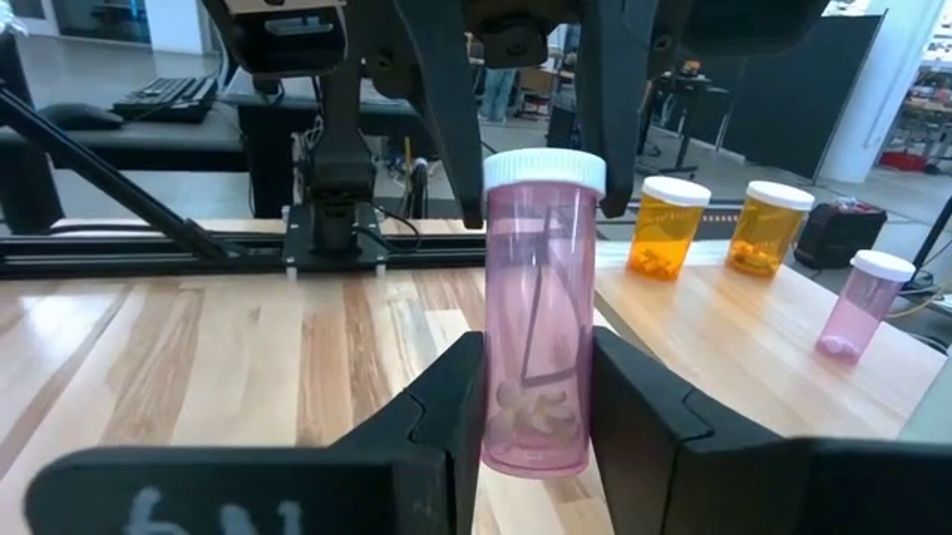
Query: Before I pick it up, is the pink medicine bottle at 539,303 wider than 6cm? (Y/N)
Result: N
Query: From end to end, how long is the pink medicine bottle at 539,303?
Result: Roughly 6.9cm
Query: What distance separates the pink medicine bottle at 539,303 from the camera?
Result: Roughly 10.2cm
